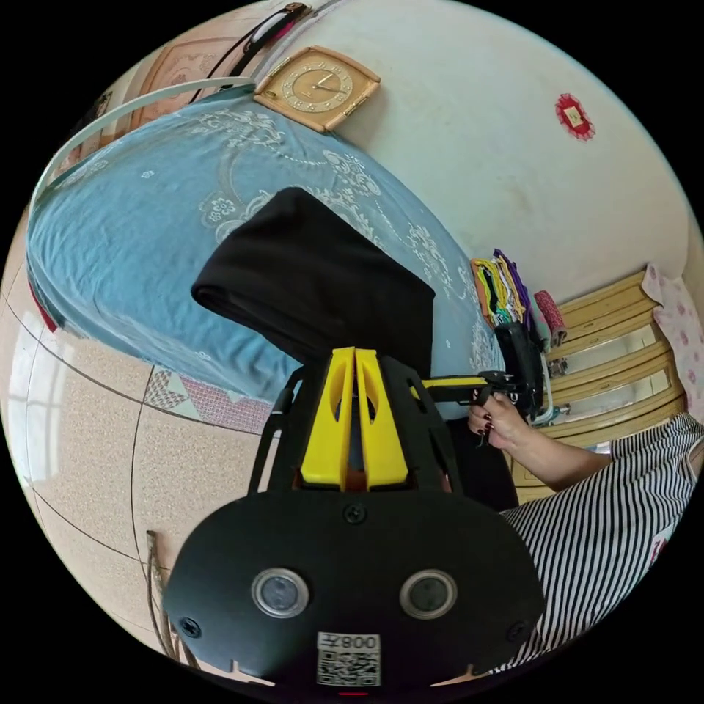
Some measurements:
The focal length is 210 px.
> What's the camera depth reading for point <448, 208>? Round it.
1.28 meters
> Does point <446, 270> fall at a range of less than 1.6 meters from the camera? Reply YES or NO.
YES
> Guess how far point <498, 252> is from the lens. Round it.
1.29 meters
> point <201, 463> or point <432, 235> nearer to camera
point <201, 463>
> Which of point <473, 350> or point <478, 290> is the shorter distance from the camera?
point <473, 350>
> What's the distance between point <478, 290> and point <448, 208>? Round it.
0.71 meters
